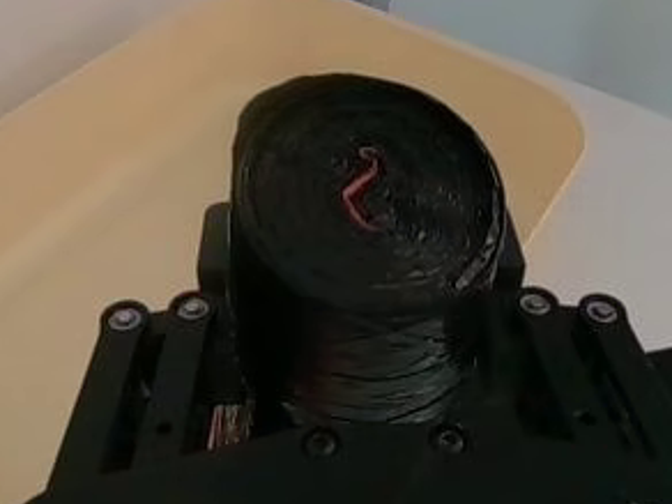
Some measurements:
**please estimate depth for the point at x=657, y=31
(Unit: centimeters)**
Roughly 84.1 cm from the viewpoint.

**Which of the point at x=666, y=79 and the point at x=24, y=173 is at the front, depth-wise?**
The point at x=24, y=173.

**Could you work out the distance between the point at x=77, y=300 and the point at x=456, y=493 in centimeters?**
approx 43.2 cm

**Along the viewing direction, how far away is the point at x=77, y=300 in centimeters?**
51.1 cm, roughly.

**Roughly how far is the point at x=24, y=173 from the point at x=369, y=479 in the actual scene in centimeters?**
42.8 cm

**What is the Euclidean distance between the point at x=666, y=79 and the point at x=657, y=31 in centimeters?**
~5.2 cm

**Which one's nearer, the point at x=369, y=479 or the point at x=217, y=150?**
Looks like the point at x=369, y=479.

